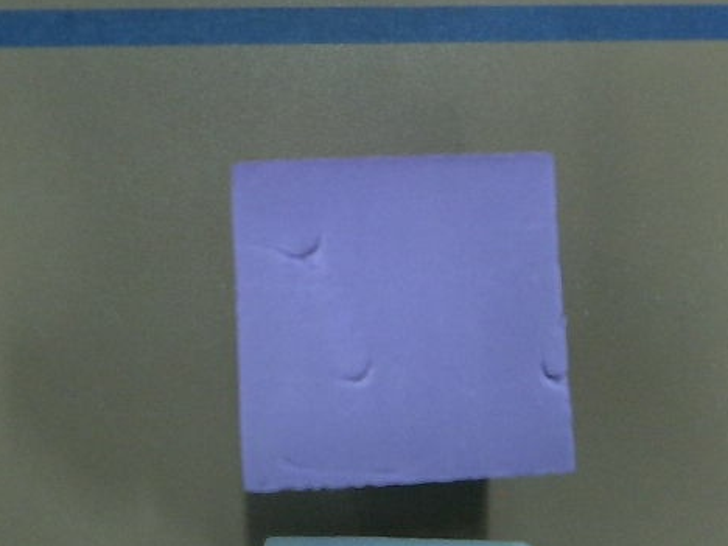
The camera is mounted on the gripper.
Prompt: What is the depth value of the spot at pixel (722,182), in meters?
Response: Around 0.201 m.

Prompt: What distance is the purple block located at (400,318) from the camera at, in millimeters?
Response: The purple block located at (400,318) sits about 133 mm away.

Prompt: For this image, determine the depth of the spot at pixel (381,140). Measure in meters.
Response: It's about 0.194 m away.

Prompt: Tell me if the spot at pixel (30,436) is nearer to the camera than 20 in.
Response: Yes

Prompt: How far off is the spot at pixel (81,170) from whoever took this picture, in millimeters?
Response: The depth is 187 mm.

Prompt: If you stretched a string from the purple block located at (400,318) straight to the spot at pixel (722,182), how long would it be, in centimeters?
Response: It's about 12.0 cm.

